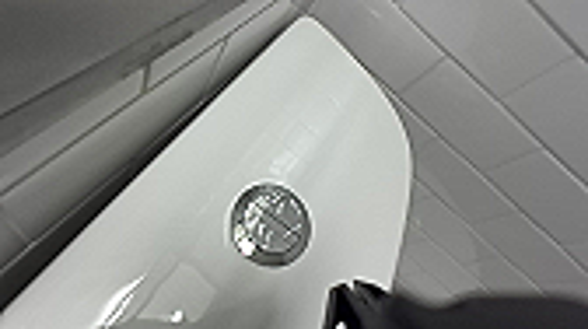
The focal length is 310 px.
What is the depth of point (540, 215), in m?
0.419
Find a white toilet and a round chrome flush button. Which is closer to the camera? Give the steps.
White toilet: pixel (201, 253), depth ≈ 19.3 cm
Round chrome flush button: pixel (271, 225), depth ≈ 22.1 cm
Comparison: 19.3 < 22.1
Closer to the camera: white toilet
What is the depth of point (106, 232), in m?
0.177
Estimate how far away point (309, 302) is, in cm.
20.9
